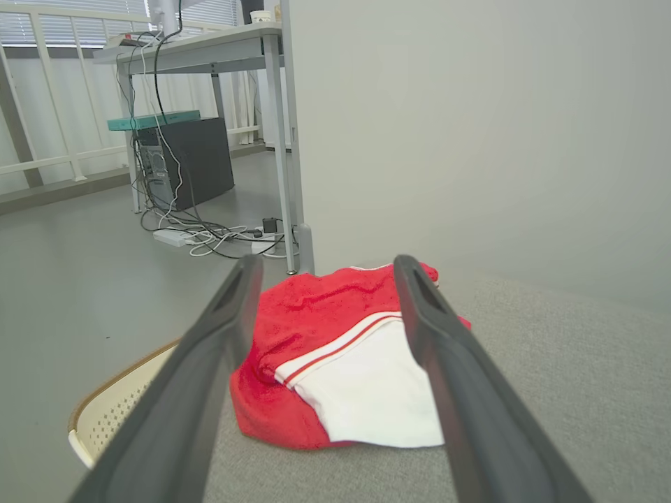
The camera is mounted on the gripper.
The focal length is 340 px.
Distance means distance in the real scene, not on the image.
As the crow flies, the spot at pixel (75, 400) to the spot at pixel (186, 264) is 619 mm.
The camera is separated from the spot at pixel (177, 119) by 1746 mm.
Seen from the camera, the spot at pixel (652, 161) lies at a depth of 513 mm.
The distance between the lens and the spot at pixel (583, 325) is 342 mm.
Between the spot at pixel (577, 446) and the spot at pixel (186, 264), the one closer to the camera is the spot at pixel (577, 446).
The photo places the spot at pixel (75, 400) at a depth of 806 mm.
The distance from the camera to the spot at pixel (542, 294) is 406 mm.
